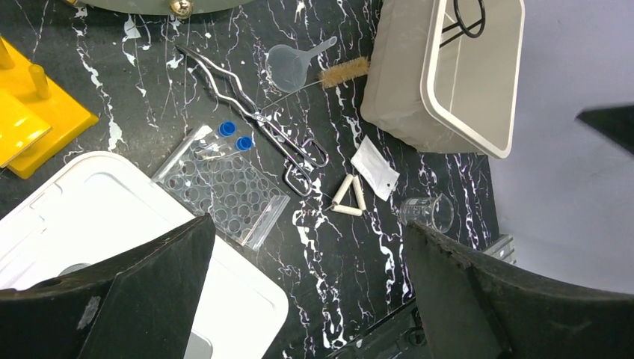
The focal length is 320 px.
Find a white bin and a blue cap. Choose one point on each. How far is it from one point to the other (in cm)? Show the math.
White bin: at (443, 116), depth ≈ 38.6 cm
Blue cap: at (227, 127), depth ≈ 29.8 cm
Gap across the image ≈ 23.8 cm
Depth gap = 38.6 − 29.8 = 8.8 cm
Total distance = √(gap across the image² + depth gap²) = √(23.8² + 8.8²) = 25.4 cm
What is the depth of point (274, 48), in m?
0.42
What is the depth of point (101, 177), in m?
0.30
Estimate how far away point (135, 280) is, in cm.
8.4
